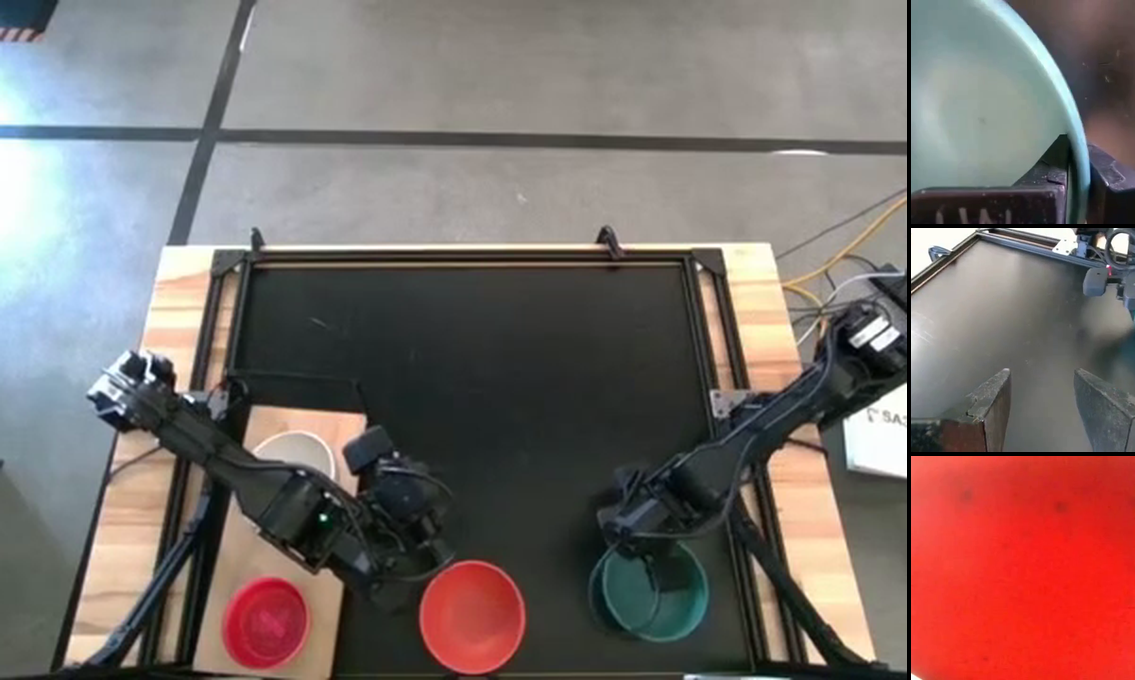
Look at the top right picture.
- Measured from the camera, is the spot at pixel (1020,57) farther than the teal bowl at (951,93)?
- No.
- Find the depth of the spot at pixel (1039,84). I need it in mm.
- About 107 mm.
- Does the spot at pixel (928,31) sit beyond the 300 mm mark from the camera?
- No.
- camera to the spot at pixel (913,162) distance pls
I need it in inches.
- About 6.1 in.
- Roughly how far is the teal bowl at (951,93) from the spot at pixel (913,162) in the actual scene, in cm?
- About 5.9 cm.
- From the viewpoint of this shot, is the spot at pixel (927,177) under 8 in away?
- Yes.
